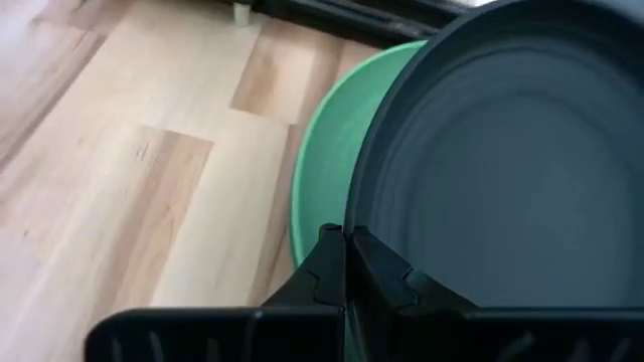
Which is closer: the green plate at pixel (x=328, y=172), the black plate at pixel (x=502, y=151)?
the black plate

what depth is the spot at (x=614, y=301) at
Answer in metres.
0.149 m

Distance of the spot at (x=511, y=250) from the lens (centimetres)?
14.0 cm

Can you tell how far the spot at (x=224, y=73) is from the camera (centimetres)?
23.5 cm

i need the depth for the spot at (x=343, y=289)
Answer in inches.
2.6 in

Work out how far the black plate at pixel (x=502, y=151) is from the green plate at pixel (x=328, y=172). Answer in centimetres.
8.3 cm

